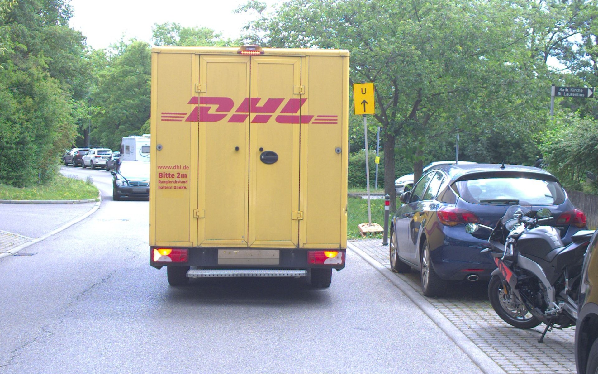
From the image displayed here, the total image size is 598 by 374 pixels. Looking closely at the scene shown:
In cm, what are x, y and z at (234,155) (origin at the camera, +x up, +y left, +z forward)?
(29, 65, 1105)

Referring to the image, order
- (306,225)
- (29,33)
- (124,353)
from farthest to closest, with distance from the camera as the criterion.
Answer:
(29,33)
(306,225)
(124,353)

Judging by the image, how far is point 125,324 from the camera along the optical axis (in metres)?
9.99

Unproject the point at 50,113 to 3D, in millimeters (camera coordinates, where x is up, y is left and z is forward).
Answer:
(2357, 8414, 36483)

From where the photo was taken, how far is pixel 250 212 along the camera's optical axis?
35.9 ft

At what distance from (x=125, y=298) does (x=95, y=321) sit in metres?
1.54

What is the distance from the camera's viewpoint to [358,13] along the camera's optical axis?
23881mm

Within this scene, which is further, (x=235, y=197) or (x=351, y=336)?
(x=235, y=197)

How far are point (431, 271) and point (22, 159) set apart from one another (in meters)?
26.2

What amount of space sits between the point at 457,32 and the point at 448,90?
3214 mm

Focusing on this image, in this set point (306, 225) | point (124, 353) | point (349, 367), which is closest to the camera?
point (349, 367)

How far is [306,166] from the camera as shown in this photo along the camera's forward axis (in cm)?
1096

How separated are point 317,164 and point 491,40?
14193 mm

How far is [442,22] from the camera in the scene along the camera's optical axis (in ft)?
75.1

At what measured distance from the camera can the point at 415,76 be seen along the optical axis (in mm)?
24002

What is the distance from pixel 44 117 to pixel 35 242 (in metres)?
18.0

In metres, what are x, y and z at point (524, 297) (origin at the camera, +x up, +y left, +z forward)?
(-0.99, -1.99, 9.32)

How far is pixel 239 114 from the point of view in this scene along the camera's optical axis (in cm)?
1088

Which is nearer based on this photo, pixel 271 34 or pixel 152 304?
pixel 152 304

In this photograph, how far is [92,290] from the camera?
12.5 metres

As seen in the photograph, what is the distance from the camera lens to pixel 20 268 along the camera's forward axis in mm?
14876

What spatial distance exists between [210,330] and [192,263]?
136 centimetres

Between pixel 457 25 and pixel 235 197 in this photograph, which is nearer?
pixel 235 197
